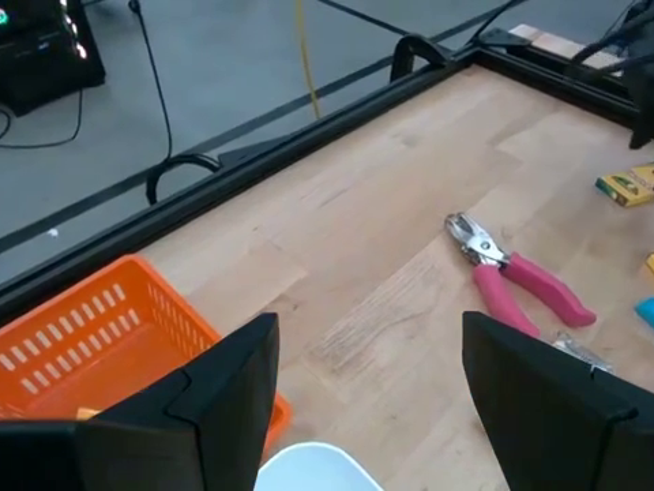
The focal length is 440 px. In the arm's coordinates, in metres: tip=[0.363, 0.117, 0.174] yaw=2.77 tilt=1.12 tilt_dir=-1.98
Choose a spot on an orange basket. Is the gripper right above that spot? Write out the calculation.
Orange basket: pixel (91, 334)
Spot straight below the gripper: (333, 465)
Gap right in the image ~ -0.149 m
Gap up in the image ~ 0.094 m
Image right, in the arm's axes = (cos(yaw), sin(yaw)) = (cos(2.77), sin(2.77)) = (-0.932, 0.363)
Image up, in the arm's axes = (-sin(yaw), cos(yaw)) = (-0.363, -0.932)
Move = gap right * image right + gap up * image up = -0.149 * (-0.932, 0.363) + 0.094 * (-0.363, -0.932) = (0.105, -0.142) m
New position = tip + move = (0.363, 0.117) + (0.105, -0.142) = (0.468, -0.025) m
Distance to move = sqrt(0.105**2 + (-0.142)**2) = 0.177 m
Lined up (within 0.02 m)? 0.177 >= 0.02, so no
